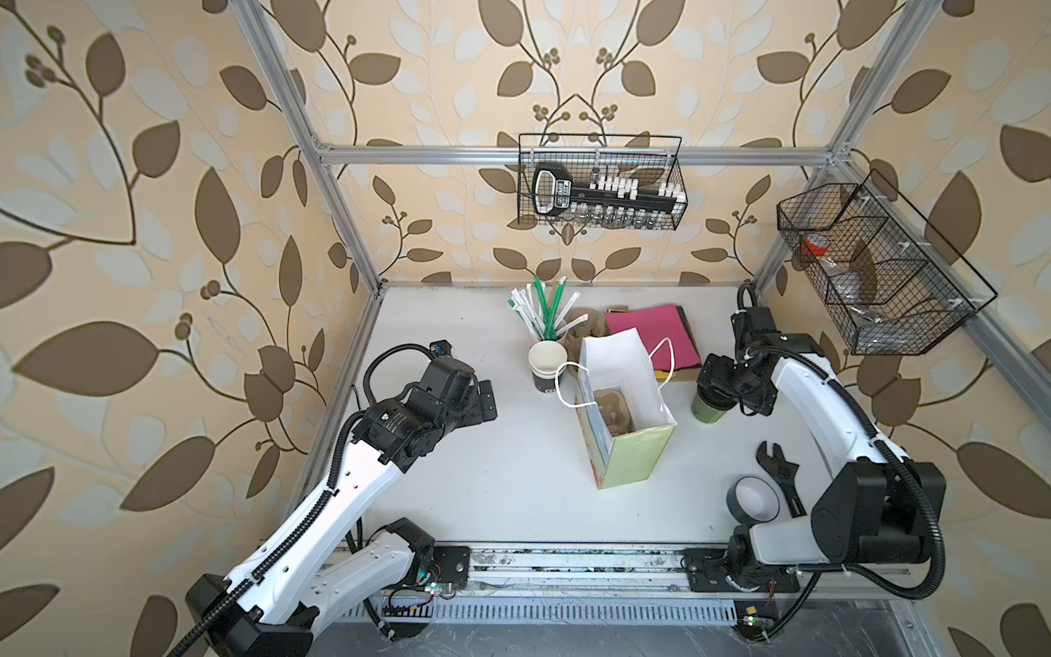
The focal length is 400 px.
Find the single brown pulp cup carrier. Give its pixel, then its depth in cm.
(611, 403), 95.5 cm
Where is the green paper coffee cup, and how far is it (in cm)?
(705, 413), 87.8 cm
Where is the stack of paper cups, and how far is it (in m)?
(546, 357), 0.917 m
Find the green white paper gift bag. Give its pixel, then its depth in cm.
(627, 425), 90.0 cm
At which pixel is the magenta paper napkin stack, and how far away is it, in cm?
(665, 332), 105.4 cm
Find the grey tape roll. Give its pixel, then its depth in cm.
(750, 499), 83.6 cm
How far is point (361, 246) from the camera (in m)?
1.145
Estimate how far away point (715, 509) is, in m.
0.831
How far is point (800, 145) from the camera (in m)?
0.928
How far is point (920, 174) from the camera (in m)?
0.734
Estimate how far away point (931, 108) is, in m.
0.717
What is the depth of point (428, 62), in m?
0.807
